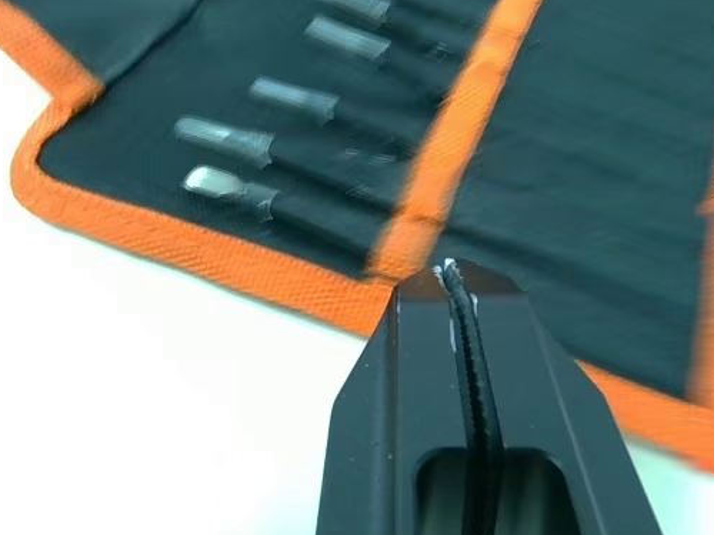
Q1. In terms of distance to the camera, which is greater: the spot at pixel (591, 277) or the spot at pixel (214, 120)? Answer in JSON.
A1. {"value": "spot at pixel (214, 120)"}

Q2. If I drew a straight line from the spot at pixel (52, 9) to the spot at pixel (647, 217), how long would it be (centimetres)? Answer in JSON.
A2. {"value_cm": 16.2}

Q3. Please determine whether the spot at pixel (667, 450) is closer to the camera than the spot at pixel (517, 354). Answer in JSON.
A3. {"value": false}

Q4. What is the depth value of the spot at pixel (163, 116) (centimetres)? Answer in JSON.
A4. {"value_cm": 13.9}

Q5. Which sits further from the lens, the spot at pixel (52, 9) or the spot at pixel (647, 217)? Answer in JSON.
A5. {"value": "spot at pixel (52, 9)"}

